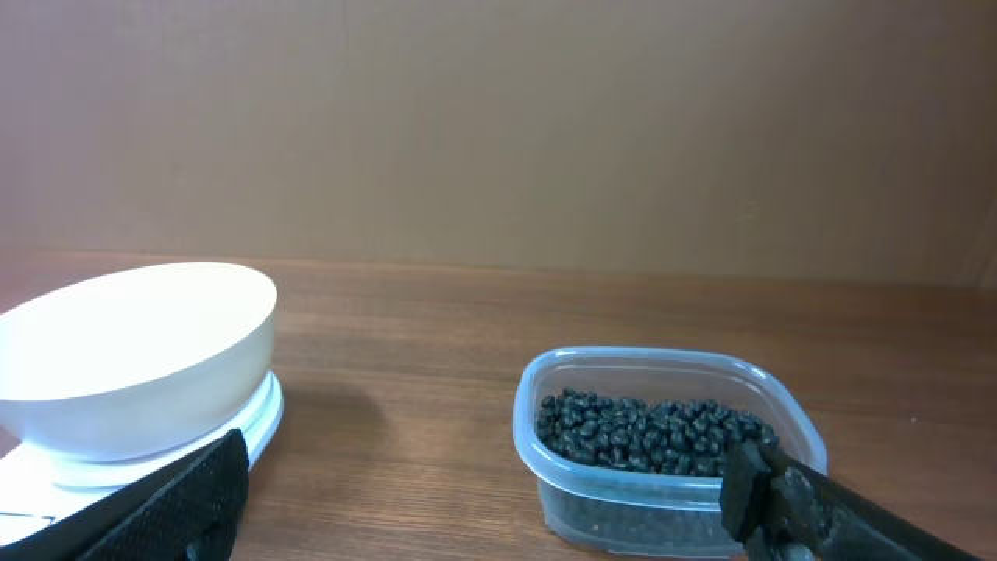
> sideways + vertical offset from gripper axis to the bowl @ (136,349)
left by 26.9 cm, down by 13.3 cm
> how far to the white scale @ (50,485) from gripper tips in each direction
left by 26.2 cm, down by 16.2 cm, forward by 14.5 cm
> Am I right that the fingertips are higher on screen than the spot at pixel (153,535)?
yes
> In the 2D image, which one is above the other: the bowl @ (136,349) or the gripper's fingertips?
the bowl @ (136,349)
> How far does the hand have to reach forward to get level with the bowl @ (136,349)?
24.6 cm
